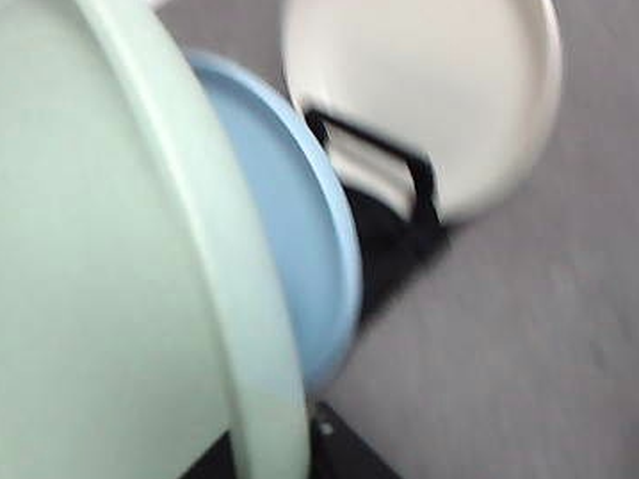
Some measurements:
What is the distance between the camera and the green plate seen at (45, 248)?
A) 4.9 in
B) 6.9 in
B) 6.9 in
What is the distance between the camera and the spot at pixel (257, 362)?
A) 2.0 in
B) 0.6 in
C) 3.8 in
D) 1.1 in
C) 3.8 in
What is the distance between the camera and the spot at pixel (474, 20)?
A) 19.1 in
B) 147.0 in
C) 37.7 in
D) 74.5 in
A) 19.1 in
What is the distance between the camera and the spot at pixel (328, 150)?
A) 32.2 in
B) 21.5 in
B) 21.5 in
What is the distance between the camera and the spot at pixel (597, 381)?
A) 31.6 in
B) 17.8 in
B) 17.8 in
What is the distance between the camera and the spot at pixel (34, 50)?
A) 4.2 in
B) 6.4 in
B) 6.4 in
